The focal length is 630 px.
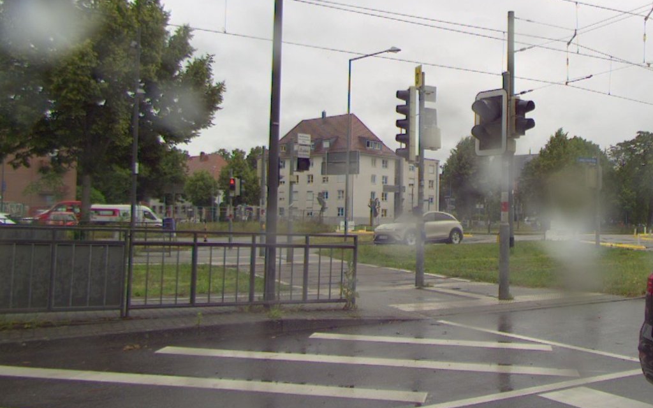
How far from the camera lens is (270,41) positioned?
8.13 metres

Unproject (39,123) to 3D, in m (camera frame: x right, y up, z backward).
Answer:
(-11.76, 3.22, -28.03)

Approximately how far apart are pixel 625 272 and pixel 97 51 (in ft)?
89.2

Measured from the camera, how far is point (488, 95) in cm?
960

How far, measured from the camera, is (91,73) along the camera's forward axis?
2880 centimetres

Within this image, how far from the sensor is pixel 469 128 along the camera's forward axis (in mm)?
9599

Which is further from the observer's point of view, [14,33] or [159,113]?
[159,113]

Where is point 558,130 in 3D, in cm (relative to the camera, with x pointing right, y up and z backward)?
(2846, 866, -7387)

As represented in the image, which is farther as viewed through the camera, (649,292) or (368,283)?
(368,283)

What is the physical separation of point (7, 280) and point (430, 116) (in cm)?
804

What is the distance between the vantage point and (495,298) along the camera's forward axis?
910cm

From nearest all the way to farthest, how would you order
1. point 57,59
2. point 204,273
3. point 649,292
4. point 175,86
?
point 649,292, point 204,273, point 57,59, point 175,86

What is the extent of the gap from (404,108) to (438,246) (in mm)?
11336

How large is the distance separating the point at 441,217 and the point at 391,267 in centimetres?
1220

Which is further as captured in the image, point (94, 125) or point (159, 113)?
point (159, 113)

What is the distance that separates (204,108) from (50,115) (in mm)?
6397

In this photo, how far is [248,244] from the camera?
789 centimetres

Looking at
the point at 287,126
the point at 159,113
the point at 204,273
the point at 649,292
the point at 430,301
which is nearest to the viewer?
the point at 649,292

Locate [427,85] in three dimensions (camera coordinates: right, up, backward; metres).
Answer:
(2.04, 2.29, -12.36)

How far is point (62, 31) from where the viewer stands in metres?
27.7

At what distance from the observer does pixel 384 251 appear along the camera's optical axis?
20.6 meters

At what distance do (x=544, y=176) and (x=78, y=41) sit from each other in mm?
57810

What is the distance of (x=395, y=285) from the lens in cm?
1108
